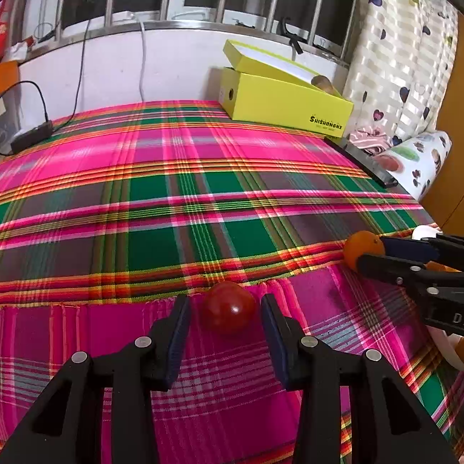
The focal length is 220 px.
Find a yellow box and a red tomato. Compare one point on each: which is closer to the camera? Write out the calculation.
Yellow box: at (266, 87), depth ≈ 31.7 cm
Red tomato: at (228, 308), depth ≈ 10.9 cm
Comparison: 10.9 < 31.7
Closer: red tomato
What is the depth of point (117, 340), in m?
0.106
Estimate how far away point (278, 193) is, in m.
0.217
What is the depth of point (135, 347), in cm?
7.3
